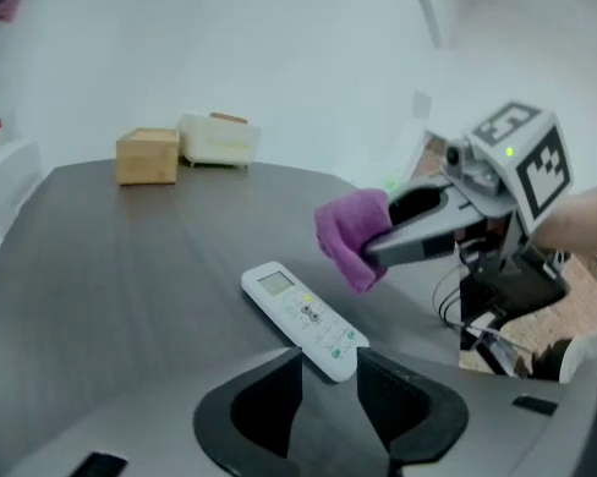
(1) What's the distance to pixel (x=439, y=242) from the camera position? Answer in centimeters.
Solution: 11.5 centimeters or so.
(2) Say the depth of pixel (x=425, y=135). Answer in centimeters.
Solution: Pixel (x=425, y=135) sits about 138.3 centimeters away.
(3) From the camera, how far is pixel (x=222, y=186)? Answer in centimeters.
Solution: Approximately 39.7 centimeters.
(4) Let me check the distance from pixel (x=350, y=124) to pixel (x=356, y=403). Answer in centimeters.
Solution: Looks like 113.4 centimeters.
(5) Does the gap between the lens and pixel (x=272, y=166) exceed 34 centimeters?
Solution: Yes.
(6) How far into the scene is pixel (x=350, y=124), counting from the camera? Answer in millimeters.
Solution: 915 millimeters from the camera.
